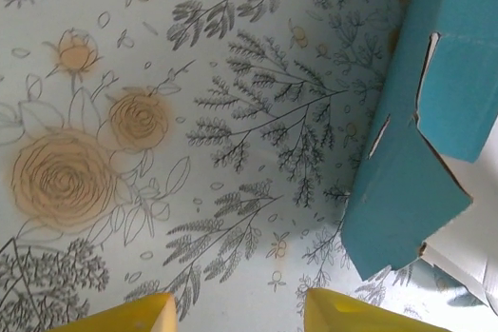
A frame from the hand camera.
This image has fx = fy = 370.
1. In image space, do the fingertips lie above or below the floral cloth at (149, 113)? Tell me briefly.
In the image, the fingertips are below the floral cloth at (149, 113).
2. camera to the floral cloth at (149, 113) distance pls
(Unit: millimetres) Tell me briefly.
Maybe 173 mm.
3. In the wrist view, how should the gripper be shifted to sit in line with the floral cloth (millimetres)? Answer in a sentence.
The move is 42 mm left and 21 mm up.
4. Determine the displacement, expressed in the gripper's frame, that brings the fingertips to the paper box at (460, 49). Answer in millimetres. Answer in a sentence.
The hand-frame displacement from the fingertips to the paper box at (460, 49) is 70 mm right, 56 mm up and 52 mm forward.
